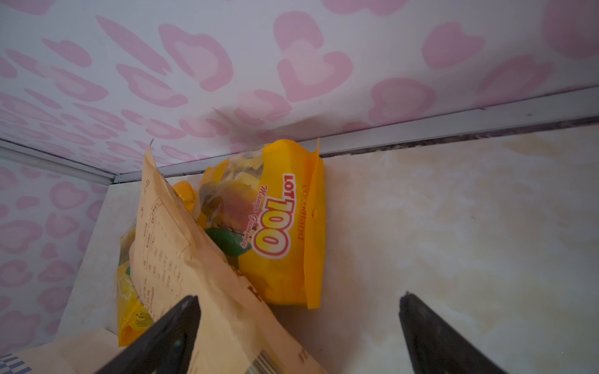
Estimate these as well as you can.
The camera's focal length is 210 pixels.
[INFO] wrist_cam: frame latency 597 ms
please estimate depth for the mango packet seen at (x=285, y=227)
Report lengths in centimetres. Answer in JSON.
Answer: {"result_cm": 16.5}
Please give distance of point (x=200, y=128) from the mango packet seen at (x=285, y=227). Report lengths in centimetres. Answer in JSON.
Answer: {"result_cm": 21.2}
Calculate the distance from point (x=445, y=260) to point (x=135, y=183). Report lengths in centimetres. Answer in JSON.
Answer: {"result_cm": 59.4}
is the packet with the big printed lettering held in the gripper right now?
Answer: No, it's resting on the surface beyond the fingers, not gripped.
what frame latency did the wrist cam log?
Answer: The wrist cam logged a frame latency of 597 ms.
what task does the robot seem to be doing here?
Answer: Probably bagging or unpacking snack packets
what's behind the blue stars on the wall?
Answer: There are no blue stars; the wall has a pattern of pink hearts.
